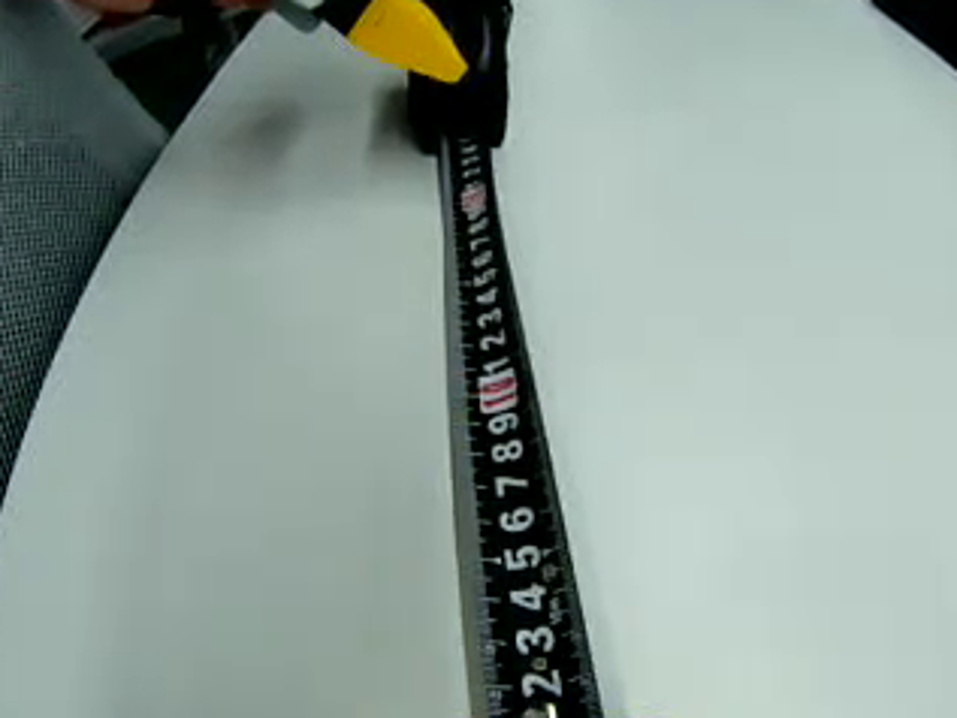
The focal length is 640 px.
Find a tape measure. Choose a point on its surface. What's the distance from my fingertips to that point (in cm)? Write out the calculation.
Where the fingertips would meet: pixel (579, 698), depth ≈ 12.5 cm
Tape measure: pixel (526, 607), depth ≈ 13.8 cm
Forward = object depth − fingertip depth = 13.8 − 12.5 = 1.3 cm
Right of the fingertips ≈ -1.2 cm
Down from the fingertips ≈ -1.7 cm
Total distance = √(forward² + right² + down²) = √(1.3² + (-1.2)² + (-1.7)²) = 2.5 cm
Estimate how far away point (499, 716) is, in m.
0.118
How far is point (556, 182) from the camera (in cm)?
25.8
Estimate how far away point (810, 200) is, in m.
0.255
